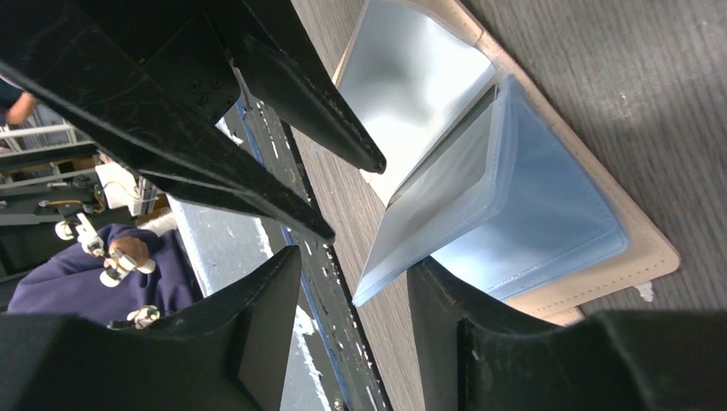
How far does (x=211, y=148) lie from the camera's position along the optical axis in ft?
0.377

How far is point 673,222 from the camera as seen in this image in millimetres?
111

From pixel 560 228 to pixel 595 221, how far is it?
0.48 inches

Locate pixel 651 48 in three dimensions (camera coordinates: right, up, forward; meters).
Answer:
(0.082, 0.046, 0.104)

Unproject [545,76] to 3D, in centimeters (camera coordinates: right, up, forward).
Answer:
(6.5, 4.6, 12.8)

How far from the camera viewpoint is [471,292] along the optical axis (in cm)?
9.5

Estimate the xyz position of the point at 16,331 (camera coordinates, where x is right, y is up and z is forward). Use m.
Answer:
(-0.031, -0.011, 0.033)

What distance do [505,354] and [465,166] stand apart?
86mm

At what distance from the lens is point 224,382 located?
6.4 cm

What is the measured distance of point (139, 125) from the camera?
10.1 cm

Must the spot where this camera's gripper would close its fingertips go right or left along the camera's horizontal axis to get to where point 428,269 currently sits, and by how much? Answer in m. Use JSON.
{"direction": "right", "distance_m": 0.024}

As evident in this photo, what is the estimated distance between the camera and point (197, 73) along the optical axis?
0.146 meters

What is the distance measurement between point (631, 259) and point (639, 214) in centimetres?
1.6

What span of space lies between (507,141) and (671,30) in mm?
50

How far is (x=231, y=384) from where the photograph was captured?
68 mm

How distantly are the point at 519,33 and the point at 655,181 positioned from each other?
2.61 inches

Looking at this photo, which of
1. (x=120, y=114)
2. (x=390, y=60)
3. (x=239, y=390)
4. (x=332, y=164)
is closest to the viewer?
(x=239, y=390)

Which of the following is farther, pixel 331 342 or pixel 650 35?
pixel 331 342

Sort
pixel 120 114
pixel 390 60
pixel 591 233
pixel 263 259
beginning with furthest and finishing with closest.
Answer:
pixel 263 259
pixel 390 60
pixel 591 233
pixel 120 114

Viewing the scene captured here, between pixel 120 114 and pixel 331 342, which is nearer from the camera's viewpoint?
pixel 120 114

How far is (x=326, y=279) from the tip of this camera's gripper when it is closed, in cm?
16.2

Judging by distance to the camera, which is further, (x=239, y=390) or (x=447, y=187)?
(x=447, y=187)

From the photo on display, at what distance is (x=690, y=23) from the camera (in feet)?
0.316

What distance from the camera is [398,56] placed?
0.174 m

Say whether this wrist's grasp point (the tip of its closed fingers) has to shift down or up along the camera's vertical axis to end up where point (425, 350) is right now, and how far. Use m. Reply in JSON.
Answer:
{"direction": "down", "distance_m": 0.022}

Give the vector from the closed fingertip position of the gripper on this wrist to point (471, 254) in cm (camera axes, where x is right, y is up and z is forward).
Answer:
(5.3, -0.2, 1.8)

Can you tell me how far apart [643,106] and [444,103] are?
0.070 meters
